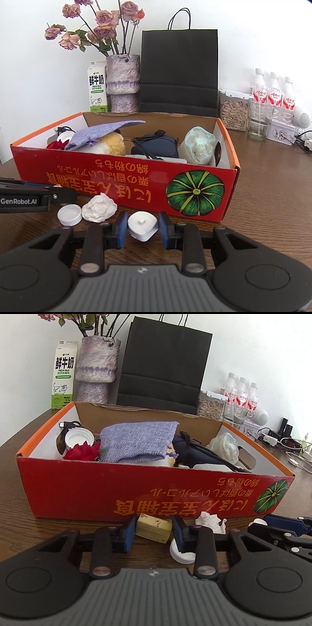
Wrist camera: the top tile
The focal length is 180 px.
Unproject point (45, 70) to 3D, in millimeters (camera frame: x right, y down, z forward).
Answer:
(-590, -491, 761)

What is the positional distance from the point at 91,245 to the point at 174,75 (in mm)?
557

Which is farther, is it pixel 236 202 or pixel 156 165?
pixel 236 202

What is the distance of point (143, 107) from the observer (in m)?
0.593

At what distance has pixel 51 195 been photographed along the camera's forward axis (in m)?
0.133

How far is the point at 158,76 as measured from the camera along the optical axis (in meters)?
0.543

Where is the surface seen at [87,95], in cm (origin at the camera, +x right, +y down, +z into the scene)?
(-31.4, -28.8, 76.1)

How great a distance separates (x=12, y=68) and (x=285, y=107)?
1.515m

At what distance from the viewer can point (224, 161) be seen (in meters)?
0.212

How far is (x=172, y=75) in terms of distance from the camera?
530 millimetres

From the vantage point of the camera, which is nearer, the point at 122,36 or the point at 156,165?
the point at 156,165

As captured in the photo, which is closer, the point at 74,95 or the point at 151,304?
the point at 151,304

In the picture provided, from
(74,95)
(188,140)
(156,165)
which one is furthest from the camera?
(74,95)

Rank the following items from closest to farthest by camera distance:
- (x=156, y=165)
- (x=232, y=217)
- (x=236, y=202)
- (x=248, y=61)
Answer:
(x=156, y=165), (x=232, y=217), (x=236, y=202), (x=248, y=61)

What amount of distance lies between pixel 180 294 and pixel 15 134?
145.8cm

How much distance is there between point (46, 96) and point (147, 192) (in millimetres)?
948

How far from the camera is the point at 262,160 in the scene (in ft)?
1.145

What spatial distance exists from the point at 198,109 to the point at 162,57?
0.207m

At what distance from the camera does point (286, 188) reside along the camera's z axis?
0.808ft

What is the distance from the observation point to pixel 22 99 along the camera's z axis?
885 millimetres

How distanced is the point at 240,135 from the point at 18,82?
50.07 inches

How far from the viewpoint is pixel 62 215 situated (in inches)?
7.02

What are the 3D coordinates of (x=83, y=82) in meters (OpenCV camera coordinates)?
(-0.332, -0.354, 0.738)
